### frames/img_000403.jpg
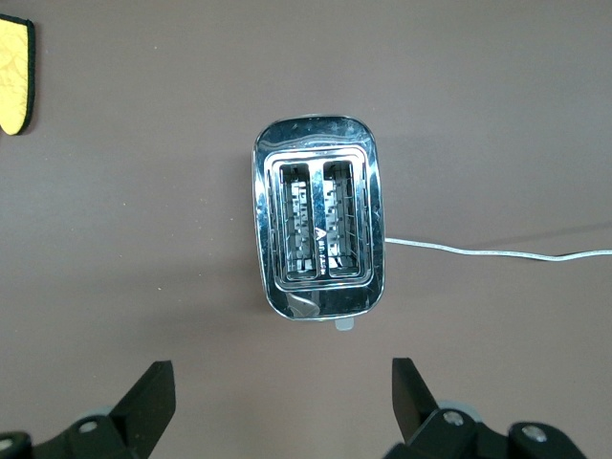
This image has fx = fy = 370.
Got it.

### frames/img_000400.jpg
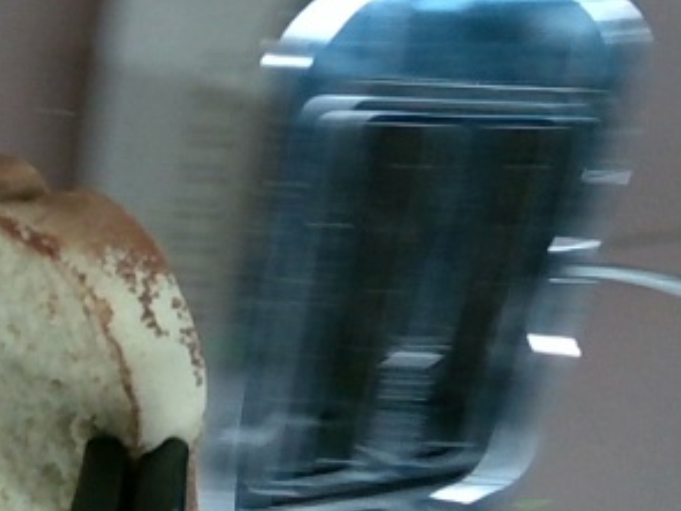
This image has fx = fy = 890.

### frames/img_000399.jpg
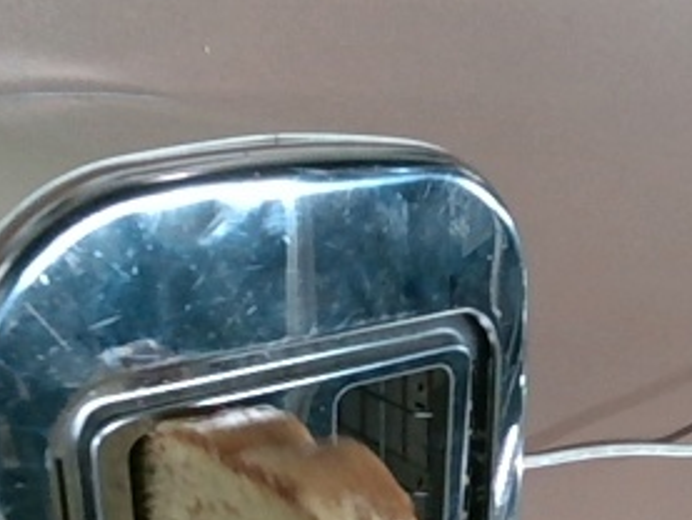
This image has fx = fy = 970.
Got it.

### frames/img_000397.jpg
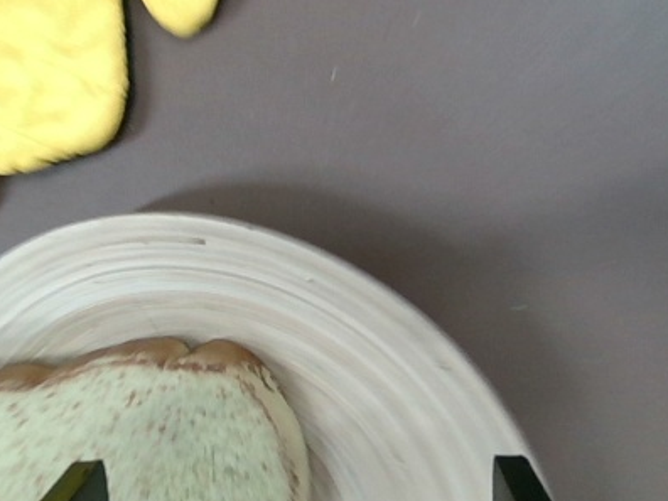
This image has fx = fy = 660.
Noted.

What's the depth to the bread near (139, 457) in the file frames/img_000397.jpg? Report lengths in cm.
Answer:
approximately 26.7 centimeters
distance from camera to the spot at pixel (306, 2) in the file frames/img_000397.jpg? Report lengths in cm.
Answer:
approximately 25.5 centimeters
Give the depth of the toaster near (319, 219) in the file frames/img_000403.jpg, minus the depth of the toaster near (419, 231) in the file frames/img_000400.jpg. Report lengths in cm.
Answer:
12.3 centimeters
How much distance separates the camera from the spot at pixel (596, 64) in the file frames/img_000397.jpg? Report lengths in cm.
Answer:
approximately 23.5 centimeters
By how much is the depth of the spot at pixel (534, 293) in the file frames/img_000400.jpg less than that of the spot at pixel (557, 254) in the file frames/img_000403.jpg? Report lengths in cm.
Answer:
25.4 centimeters
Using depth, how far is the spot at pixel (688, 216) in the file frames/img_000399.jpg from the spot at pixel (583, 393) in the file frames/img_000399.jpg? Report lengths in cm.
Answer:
approximately 12.4 centimeters
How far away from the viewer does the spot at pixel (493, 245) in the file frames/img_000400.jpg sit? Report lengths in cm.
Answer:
approximately 34.3 centimeters
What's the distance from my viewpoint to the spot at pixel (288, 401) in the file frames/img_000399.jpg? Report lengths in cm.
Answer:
approximately 21.7 centimeters
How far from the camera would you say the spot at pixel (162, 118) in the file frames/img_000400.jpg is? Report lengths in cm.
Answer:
approximately 38.6 centimeters
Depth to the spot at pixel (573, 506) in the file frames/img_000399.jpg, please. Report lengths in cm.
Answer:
approximately 56.7 centimeters
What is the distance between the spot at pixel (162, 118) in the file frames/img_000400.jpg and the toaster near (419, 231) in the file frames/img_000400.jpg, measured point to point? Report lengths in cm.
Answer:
approximately 13.4 centimeters
